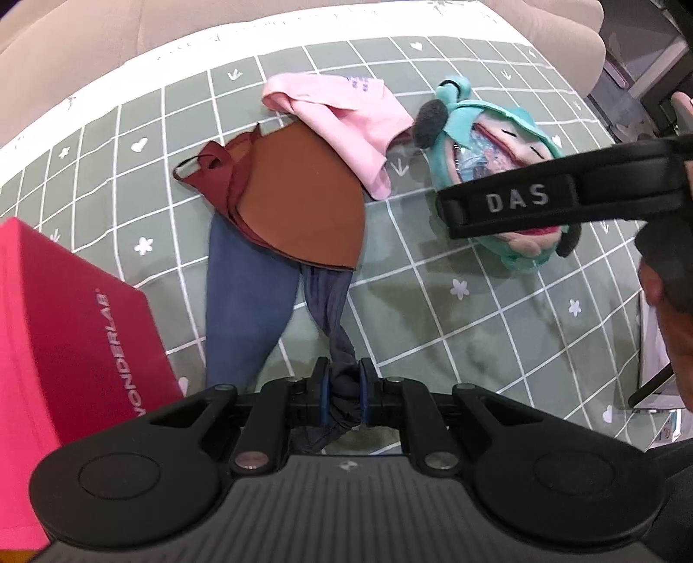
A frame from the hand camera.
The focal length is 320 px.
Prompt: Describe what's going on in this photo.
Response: A black gripper is holding the end of a dark, twisted piece of cloth over a grey-green surface with a white grid pattern. Pink, brown, dark red and blue pieces of fabric lie next to it, along with a plush doll with teal hair. A red box stands on the left, and a black bar reaches in from the right, near a person's hand.

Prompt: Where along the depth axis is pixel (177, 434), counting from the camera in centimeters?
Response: 6.3 cm

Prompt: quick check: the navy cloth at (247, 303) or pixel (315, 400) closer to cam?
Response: Pixel (315, 400)

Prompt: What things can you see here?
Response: There are several pieces of coloured fabric, a plush doll with teal hair, a red box, a black gripper, a black bar with lettering and part of a person's hand.

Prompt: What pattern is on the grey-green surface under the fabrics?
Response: White grid lines with small hearts and flowers

